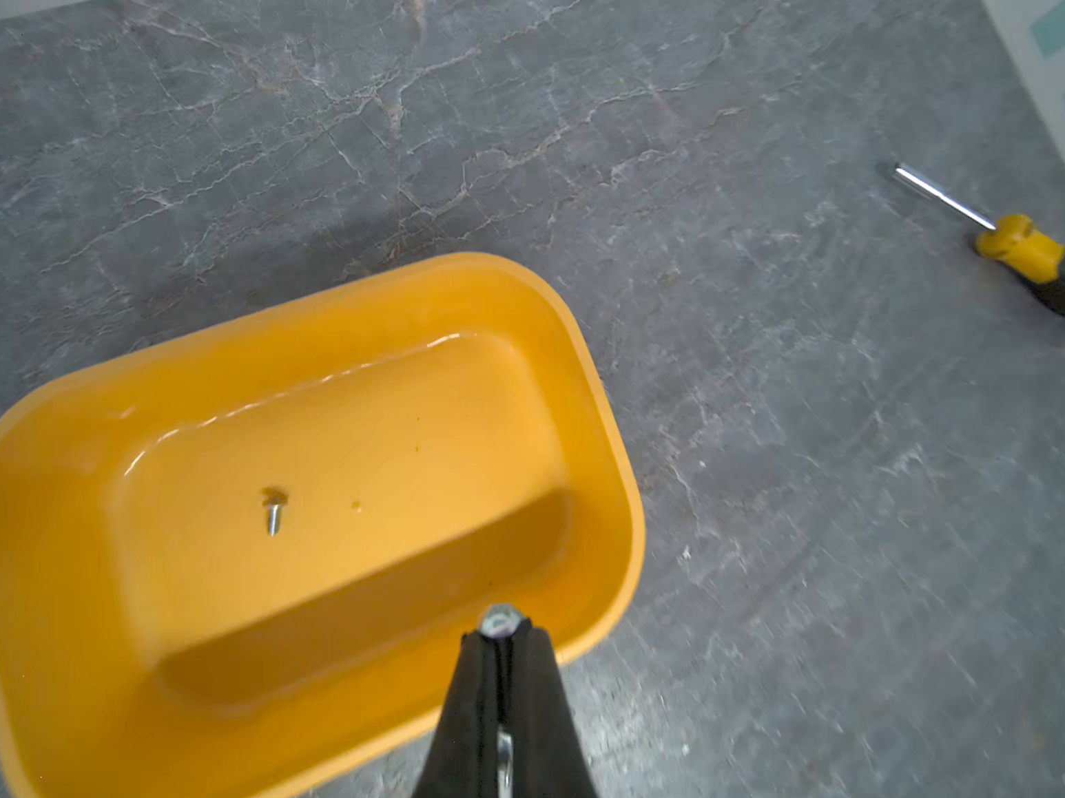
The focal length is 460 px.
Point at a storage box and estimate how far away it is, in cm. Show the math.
Pixel: (9, 458)
Opposite edges: (220, 325), (363, 763)
Apparent size = √((363 - 220)² + (763 - 325)²) = 461 px
Physical size ≈ 16.8 cm
Distance from the camera = focal length · physical size / apparent size = 460 · 16.8 / 461 = 16.8 cm
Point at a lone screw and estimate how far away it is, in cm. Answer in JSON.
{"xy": [273, 513], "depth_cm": 23.2}
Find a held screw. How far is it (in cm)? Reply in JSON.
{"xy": [498, 620], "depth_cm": 9.2}
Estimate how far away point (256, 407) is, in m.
0.240
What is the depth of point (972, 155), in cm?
32.9
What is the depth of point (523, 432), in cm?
25.6
